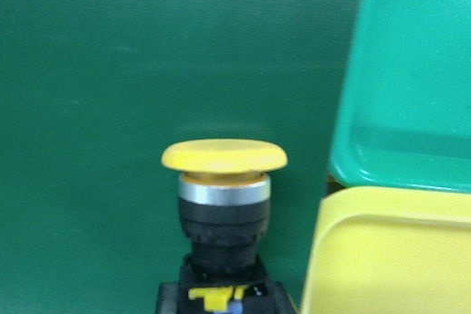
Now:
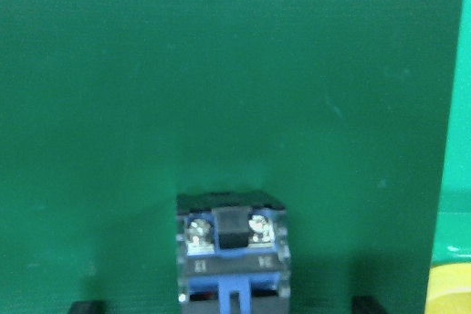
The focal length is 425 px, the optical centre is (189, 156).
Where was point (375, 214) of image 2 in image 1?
[281, 105]
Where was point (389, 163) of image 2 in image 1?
[296, 60]
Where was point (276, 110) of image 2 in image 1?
[199, 0]
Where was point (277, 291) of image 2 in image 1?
moved
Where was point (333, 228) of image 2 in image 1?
[243, 115]
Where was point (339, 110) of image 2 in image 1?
[255, 6]
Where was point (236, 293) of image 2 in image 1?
moved
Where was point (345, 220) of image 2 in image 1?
[254, 108]
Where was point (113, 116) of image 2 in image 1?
out of view
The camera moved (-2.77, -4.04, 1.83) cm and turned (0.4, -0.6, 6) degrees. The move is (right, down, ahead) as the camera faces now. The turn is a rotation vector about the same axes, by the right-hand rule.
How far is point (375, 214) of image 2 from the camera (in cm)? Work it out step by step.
Match in image 1: (281, 105)
Lens distortion: small
With the camera's turn undone = (281, 105) rotated by (-0.4, 0.6, -6) degrees = (280, 98)
Shift in y = 98 − 214 = -116 px
Pixels from centre = 98 − 156 = -58 px
Depth = (focal length × move down − pixels from centre × move ahead) / shift = (425 × (-4.04) − (-58) × 1.83) / (-116) = (-1717 − (-106.14)) / (-116) = -1610.86 / (-116) = 13.9 cm
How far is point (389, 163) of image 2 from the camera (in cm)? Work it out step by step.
Match in image 1: (296, 60)
Lens distortion: small
With the camera's turn undone = (296, 60) rotated by (-0.4, 0.6, -6) degrees = (290, 52)
Shift in y = 52 − 163 = -111 px
Pixels from centre = 52 − 156 = -104 px
Depth = (focal length × move down − pixels from centre × move ahead) / shift = (425 × (-4.04) − (-104) × 1.83) / (-111) = (-1717 − (-190.32)) / (-111) = -1526.68 / (-111) = 13.8 cm
